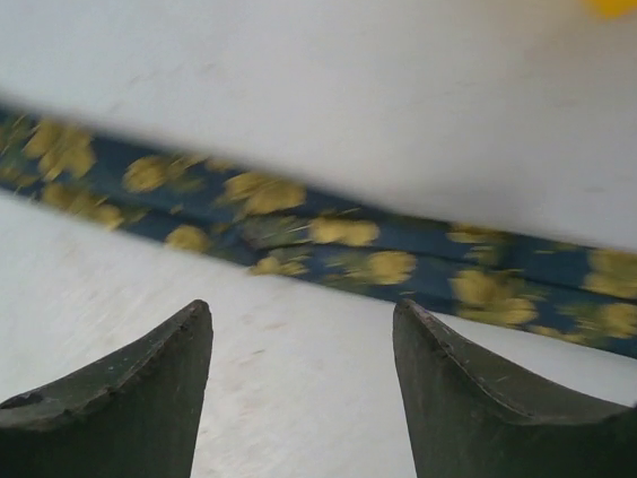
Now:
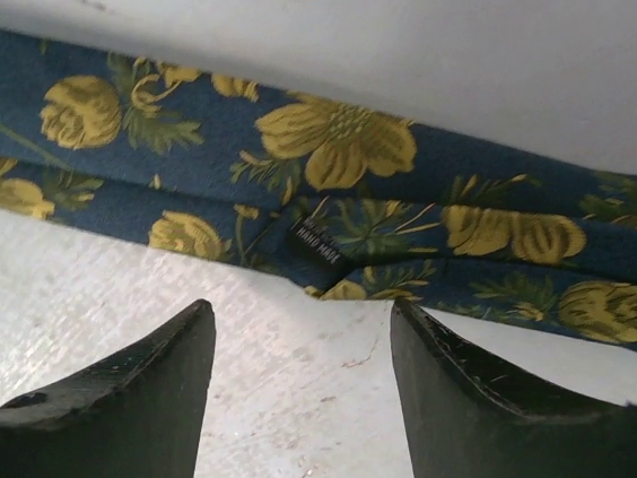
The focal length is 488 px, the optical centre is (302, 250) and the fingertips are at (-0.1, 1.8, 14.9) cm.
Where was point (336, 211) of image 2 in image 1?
[260, 222]
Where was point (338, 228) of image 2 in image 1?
[260, 231]
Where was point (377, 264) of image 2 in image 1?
[279, 249]
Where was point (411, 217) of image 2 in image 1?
[296, 223]
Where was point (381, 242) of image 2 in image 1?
[280, 237]
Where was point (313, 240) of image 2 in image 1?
[248, 238]
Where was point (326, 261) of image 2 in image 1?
[253, 249]
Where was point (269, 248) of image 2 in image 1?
[228, 243]
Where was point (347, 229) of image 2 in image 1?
[264, 231]
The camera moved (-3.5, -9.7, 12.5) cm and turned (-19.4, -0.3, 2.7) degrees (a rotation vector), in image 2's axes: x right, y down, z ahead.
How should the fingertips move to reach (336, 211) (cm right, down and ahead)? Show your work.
Same point in image 1: (260, 222)
Lens distortion: small
Without the rotation = (260, 222) rotated by (19.4, 0.3, -2.7) degrees = (254, 48)
Shift in y = 48 - 211 = -163 px
Pixels from centre = 48 - 250 = -202 px
Depth = (focal length * move down - pixels from centre * move ahead) / shift = (488 * (-9.7) - (-202) * 12.5) / (-163) = (-4733.6 - (-2525)) / (-163) = -2208.6 / (-163) = 13.5 cm
Right of the camera = (x - centre x) * depth / focal length = (336 - 302) * 13.5 / 488 = 0.9 cm
Down from the camera = (y - centre y) * depth / focal length = (211 - 250) * 13.5 / 488 = -1.1 cm
From the fingertips = (right, down, depth) - fingertips = (0.9, -1.1, 13.5) - (-0.1, 1.8, 14.9) = (1.0, -2.9, -1.4) cm
Between the fingers? no
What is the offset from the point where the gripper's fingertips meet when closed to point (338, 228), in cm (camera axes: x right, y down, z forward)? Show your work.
Same point in image 1: (260, 231)
Lens distortion: small
Without the rotation = (260, 231) rotated by (19.4, 0.3, -2.7) degrees = (255, 59)
Shift in y = 59 - 228 = -169 px
Pixels from centre = 59 - 250 = -191 px
Depth = (focal length * move down - pixels from centre * move ahead) / shift = (488 * (-9.7) - (-191) * 12.5) / (-169) = (-4733.6 - (-2387.5)) / (-169) = -2346.1 / (-169) = 13.9 cm
Right of the camera = (x - centre x) * depth / focal length = (338 - 302) * 13.9 / 488 = 1.0 cm
Down from the camera = (y - centre y) * depth / focal length = (228 - 250) * 13.9 / 488 = -0.6 cm
From the fingertips = (right, down, depth) - fingertips = (1.0, -0.6, 13.9) - (-0.1, 1.8, 14.9) = (1.1, -2.4, -1.0) cm
Between the fingers? no
